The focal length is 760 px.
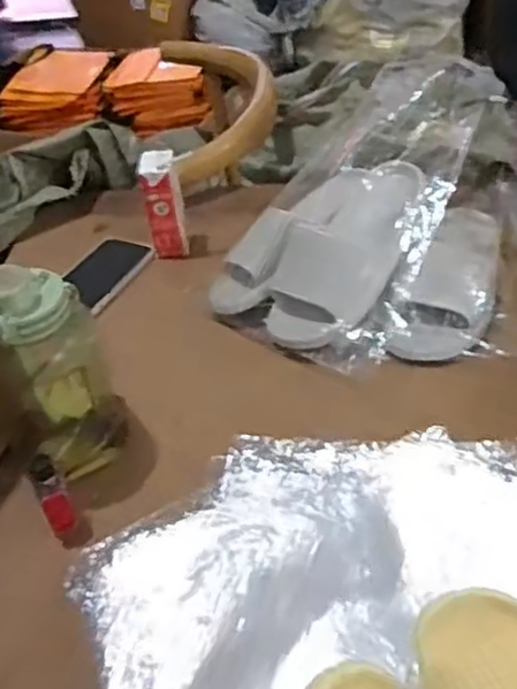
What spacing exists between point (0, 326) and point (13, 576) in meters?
0.22

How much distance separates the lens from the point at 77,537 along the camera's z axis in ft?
2.28

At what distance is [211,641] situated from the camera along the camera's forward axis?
585mm

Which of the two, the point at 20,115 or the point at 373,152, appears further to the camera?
the point at 20,115

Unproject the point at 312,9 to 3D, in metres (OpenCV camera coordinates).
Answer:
(0.200, -1.215, 2.670)

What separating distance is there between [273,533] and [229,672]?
0.11 m

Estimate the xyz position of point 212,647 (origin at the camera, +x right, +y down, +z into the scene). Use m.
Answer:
(-0.032, 0.225, 0.582)

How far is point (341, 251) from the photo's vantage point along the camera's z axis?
0.86m

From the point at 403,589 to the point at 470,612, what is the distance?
0.06m

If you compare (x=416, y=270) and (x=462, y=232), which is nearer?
(x=416, y=270)

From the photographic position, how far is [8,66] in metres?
2.45

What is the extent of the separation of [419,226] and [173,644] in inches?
19.17

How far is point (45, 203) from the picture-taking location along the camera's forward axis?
1118 mm

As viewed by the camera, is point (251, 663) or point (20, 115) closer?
point (251, 663)

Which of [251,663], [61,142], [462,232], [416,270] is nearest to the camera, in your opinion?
[251,663]

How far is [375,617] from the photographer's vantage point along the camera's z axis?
579mm

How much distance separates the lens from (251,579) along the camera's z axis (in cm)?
60.7

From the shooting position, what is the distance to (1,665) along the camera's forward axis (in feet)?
2.17

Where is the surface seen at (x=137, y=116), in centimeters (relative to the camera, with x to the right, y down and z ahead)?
(-36.0, -69.5, 229.7)

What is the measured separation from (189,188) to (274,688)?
2.583 ft

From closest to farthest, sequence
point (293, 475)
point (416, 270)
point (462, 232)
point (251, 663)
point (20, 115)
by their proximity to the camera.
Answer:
1. point (251, 663)
2. point (293, 475)
3. point (416, 270)
4. point (462, 232)
5. point (20, 115)

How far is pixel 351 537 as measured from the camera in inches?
24.28

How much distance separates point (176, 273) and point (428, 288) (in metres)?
0.34
